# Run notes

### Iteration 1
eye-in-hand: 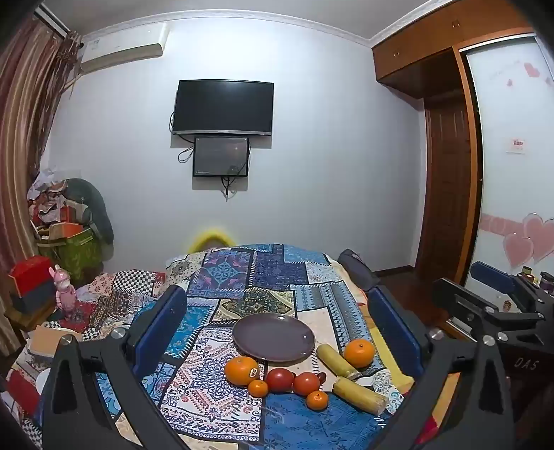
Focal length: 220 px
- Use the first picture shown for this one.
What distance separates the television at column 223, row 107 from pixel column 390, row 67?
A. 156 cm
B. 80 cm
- A

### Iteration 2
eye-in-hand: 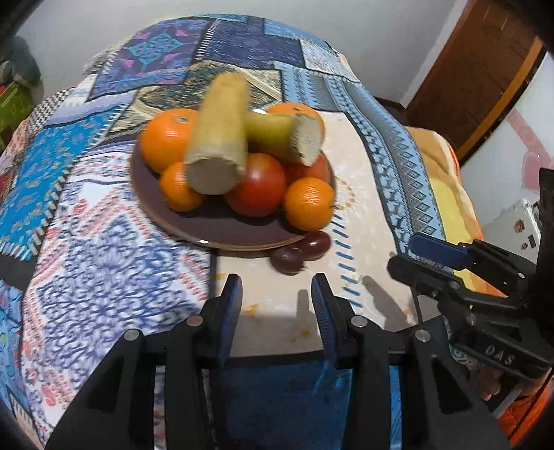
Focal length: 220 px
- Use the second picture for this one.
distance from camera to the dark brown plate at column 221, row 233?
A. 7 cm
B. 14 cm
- B
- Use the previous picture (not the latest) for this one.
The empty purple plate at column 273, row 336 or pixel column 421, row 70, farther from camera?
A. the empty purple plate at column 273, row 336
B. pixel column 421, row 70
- B
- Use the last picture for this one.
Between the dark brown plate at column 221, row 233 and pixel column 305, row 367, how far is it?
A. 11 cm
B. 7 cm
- A
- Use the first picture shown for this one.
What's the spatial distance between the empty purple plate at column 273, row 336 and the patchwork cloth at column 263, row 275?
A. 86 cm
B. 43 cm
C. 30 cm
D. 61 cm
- C
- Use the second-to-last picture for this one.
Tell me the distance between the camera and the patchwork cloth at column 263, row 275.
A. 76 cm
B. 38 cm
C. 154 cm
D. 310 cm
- A
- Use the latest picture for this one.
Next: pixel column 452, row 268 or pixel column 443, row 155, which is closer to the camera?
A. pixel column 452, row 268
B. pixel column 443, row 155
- A
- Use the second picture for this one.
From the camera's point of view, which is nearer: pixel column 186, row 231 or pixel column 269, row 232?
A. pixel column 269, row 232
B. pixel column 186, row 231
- B
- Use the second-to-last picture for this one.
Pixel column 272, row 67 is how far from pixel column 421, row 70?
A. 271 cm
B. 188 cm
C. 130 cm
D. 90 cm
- C
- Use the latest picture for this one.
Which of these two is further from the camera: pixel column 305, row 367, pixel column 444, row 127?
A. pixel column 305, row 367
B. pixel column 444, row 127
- B
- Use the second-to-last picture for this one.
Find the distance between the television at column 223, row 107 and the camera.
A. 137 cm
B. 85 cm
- A
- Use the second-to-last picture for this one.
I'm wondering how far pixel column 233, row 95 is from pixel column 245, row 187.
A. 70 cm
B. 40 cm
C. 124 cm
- A
